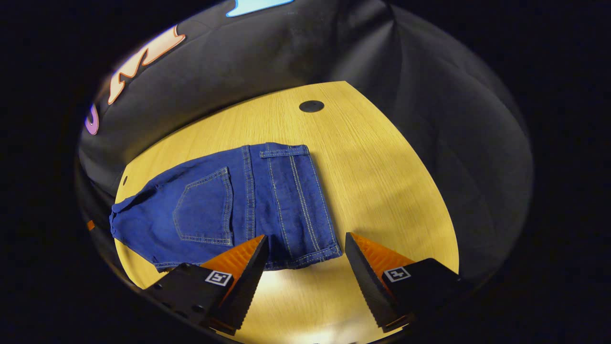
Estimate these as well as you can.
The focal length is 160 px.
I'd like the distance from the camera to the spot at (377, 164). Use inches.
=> 8.1
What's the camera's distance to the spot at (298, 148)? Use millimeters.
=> 209
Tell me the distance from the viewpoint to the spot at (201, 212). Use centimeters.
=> 17.4
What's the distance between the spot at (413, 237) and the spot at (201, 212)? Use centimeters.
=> 28.5
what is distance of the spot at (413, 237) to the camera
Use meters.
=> 0.140
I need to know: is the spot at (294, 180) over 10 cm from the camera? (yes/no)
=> yes
